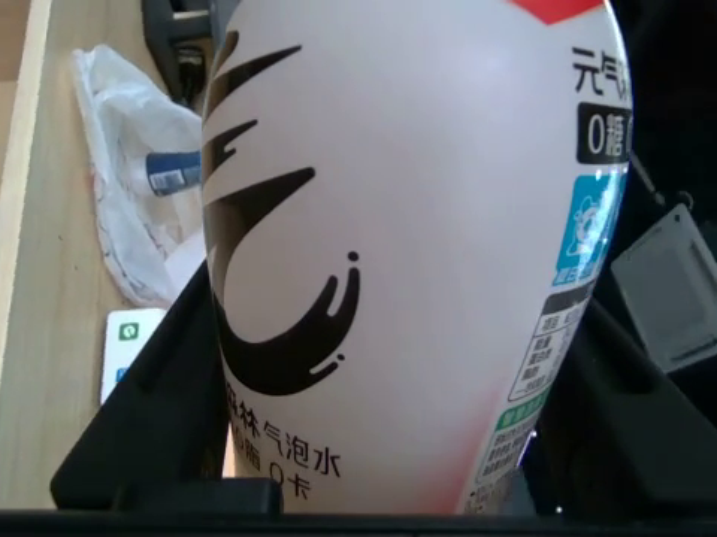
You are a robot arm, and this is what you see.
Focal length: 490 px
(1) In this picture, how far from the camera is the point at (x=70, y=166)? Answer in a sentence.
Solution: The point at (x=70, y=166) has a depth from the camera of 45.0 centimeters.
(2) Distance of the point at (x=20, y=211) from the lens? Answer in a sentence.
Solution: Looking through the camera, the point at (x=20, y=211) is about 35.4 centimeters away.
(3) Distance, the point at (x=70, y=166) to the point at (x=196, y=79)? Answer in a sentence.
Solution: Measured in 3D, the distance from the point at (x=70, y=166) to the point at (x=196, y=79) is 69.2 centimeters.
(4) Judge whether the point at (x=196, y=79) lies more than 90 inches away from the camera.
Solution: nope
